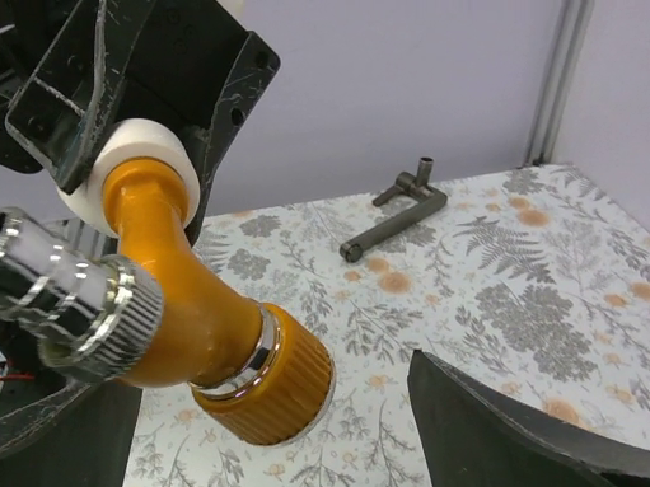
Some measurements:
Prompt: State the distance between the gripper fingertips and the knob at <266, 377>. Answer in a sentence.
Response: It measures 2.2 cm.

